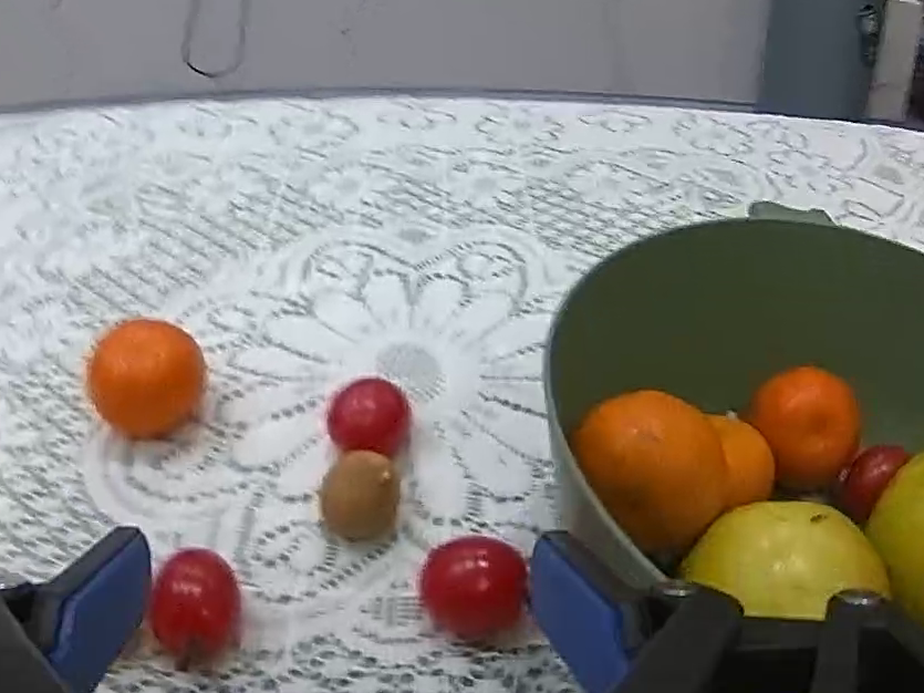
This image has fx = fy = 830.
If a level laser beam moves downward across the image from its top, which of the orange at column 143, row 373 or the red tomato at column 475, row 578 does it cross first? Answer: The orange
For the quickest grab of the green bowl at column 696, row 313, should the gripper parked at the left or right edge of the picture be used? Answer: Right
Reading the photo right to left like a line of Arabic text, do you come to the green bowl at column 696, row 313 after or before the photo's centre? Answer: Before
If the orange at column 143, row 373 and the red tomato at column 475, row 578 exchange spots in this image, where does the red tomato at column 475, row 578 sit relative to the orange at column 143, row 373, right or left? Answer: Left
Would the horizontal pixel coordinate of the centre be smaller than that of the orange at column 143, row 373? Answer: No
